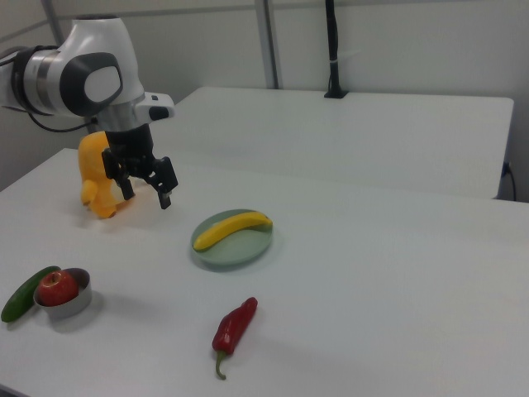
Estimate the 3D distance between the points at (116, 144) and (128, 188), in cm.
13.8
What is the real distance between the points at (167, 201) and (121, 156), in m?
0.118
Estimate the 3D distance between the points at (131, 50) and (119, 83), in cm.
7.1
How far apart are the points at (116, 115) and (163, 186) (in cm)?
15.1
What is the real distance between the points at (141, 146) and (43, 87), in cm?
19.8
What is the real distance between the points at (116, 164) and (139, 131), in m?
0.129
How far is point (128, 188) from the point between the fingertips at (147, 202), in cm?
4.8
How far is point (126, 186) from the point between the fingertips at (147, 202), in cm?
5.2
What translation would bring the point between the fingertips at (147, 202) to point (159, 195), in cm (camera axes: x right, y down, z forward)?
3.2, -1.2, -4.6
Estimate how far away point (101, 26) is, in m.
0.749
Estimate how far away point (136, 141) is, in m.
0.860
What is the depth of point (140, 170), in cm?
89.6
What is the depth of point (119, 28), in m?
0.772
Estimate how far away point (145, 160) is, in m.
0.885
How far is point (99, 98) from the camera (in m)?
0.738
